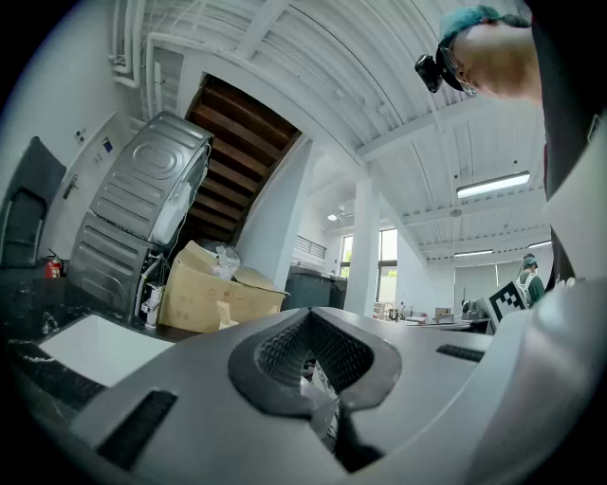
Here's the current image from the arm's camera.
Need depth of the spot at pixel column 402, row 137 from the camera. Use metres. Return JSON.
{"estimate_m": 1.18}
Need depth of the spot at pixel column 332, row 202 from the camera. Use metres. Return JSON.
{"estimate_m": 3.66}
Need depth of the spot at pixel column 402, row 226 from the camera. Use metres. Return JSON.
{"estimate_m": 2.78}
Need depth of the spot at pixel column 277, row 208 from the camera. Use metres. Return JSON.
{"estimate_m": 1.43}
